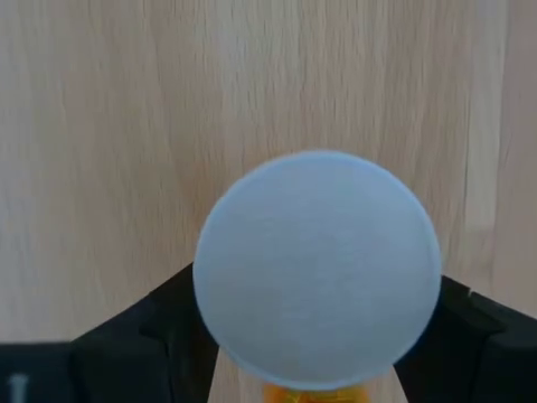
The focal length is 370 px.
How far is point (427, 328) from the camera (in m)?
0.072
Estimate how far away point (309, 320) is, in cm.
6.9
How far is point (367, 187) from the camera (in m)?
0.068
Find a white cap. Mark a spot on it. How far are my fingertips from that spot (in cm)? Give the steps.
Where the fingertips would meet: pixel (299, 262), depth: about 10.9 cm
White cap: pixel (317, 259), depth: about 6.8 cm
Ahead = object depth - fingertip depth = 6.8 - 10.9 = -4.1 cm
Right of the fingertips: about -0.1 cm
Down from the fingertips: about -0.8 cm
Total distance = sqrt(ahead^2 + right^2 + down^2) = sqrt((-4.1)^2 + (-0.1)^2 + (-0.8)^2) = 4.2 cm
